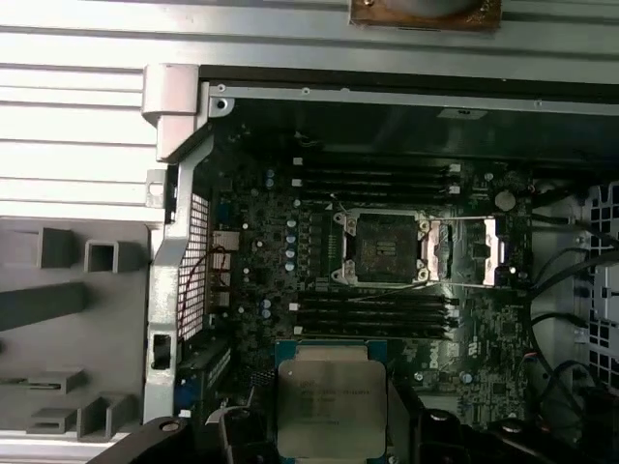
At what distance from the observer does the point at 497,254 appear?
0.318 m

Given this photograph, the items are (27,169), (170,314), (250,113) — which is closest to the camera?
(170,314)

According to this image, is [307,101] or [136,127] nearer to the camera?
[307,101]

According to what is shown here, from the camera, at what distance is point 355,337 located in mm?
359

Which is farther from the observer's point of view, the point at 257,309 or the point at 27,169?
the point at 27,169

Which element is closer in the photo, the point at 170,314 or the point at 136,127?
the point at 170,314

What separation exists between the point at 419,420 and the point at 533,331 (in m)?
0.312

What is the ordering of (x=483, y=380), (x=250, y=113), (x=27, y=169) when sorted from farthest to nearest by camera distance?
(x=27, y=169)
(x=483, y=380)
(x=250, y=113)

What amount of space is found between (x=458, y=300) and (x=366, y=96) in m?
0.227

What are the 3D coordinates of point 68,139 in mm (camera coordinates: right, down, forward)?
(-249, -100, 395)

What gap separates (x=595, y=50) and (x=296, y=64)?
1.041ft

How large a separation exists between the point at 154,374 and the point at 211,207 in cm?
16.2

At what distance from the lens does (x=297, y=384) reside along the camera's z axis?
15.1cm

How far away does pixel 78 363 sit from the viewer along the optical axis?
37.8cm

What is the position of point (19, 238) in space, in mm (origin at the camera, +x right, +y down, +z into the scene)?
(-291, 2, 383)

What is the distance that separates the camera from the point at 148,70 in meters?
0.226

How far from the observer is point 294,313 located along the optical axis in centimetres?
36.2

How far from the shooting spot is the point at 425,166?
370 mm

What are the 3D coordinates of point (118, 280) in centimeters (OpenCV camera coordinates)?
(-19.0, 4.5, 38.3)

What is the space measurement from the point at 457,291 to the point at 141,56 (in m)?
0.402

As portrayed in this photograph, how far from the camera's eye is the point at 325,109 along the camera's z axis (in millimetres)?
243

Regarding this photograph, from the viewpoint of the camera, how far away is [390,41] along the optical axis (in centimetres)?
40.2

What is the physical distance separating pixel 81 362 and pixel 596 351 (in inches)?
19.77
